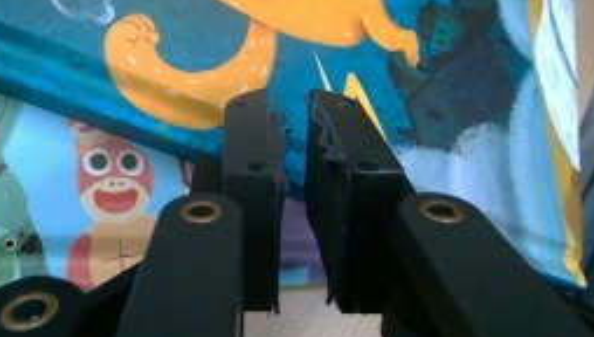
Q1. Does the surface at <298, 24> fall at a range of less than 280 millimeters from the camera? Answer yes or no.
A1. Yes.

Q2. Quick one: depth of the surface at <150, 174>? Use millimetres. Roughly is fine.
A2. 107 millimeters.

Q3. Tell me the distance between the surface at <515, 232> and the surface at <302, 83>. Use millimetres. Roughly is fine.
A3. 72 millimeters.

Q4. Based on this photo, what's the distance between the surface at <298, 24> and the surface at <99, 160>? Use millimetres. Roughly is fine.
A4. 55 millimeters.

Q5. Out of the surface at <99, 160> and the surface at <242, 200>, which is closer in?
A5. The surface at <242, 200>.

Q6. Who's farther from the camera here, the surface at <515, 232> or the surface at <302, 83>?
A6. The surface at <515, 232>.

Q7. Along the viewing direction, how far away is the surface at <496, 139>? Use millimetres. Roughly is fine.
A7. 148 millimeters.

